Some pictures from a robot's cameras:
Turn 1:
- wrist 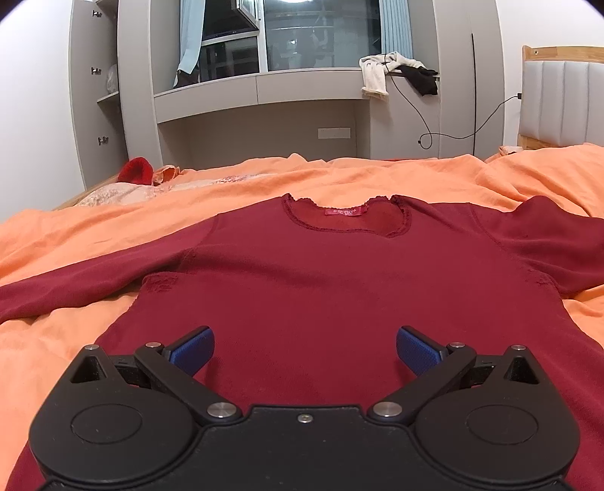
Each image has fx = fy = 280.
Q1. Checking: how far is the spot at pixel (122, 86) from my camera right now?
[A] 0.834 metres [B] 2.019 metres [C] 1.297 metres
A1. [C]

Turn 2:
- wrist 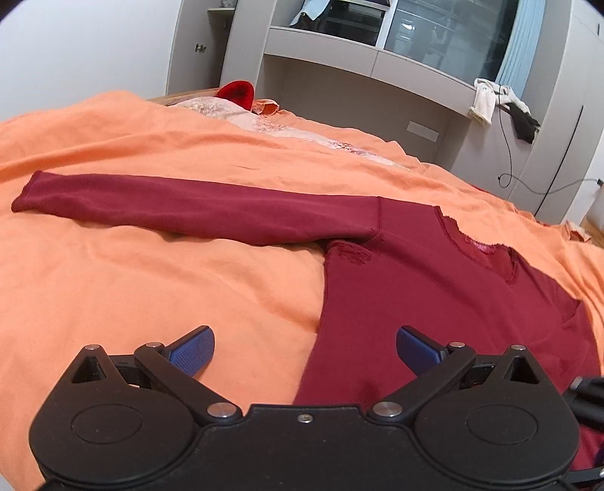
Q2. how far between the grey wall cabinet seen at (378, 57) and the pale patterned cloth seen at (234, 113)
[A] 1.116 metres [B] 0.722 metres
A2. [A]

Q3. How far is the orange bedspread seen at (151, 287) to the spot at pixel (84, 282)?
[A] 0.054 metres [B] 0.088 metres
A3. [A]

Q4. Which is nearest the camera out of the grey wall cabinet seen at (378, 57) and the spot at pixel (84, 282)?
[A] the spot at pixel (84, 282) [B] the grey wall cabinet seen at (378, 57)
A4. [A]

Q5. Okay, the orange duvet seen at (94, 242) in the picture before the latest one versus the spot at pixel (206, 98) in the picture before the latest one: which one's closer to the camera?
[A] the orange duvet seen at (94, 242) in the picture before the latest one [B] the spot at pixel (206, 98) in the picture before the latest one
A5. [A]

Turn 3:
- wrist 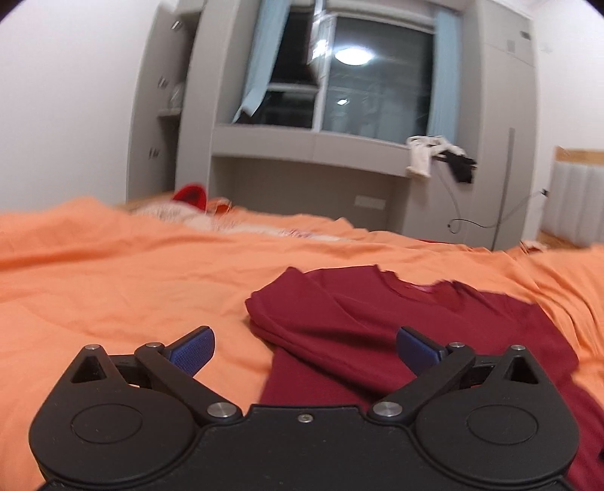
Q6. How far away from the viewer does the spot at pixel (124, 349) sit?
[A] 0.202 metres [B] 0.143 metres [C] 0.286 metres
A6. [A]

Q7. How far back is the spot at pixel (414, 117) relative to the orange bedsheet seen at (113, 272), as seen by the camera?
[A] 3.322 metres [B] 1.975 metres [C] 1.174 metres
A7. [B]

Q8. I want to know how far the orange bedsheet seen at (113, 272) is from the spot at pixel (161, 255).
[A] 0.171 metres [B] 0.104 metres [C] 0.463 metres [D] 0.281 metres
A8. [B]

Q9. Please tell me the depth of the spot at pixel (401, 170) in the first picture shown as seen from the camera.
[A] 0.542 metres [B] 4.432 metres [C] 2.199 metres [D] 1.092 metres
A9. [A]

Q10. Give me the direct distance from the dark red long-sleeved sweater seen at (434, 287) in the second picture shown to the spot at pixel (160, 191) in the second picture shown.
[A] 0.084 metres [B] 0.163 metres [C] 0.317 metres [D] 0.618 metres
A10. [C]

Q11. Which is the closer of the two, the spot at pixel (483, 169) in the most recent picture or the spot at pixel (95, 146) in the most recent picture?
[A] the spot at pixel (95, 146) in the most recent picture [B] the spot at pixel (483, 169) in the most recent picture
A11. [A]

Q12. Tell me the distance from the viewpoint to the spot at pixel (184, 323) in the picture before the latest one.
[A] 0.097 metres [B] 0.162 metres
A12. [B]

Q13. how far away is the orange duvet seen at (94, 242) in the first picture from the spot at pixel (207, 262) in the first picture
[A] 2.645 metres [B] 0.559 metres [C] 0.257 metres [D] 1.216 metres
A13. [C]

